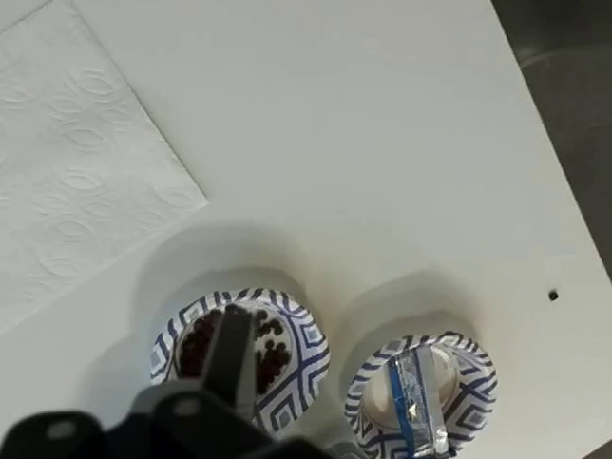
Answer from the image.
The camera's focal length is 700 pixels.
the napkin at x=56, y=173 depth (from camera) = 20.7 inches
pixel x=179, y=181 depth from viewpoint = 21.7 inches
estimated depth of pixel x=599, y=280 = 26.9 inches
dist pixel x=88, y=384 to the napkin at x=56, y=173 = 7.4 inches
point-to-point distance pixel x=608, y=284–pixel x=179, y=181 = 16.8 inches
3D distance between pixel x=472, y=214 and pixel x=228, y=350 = 20.2 inches
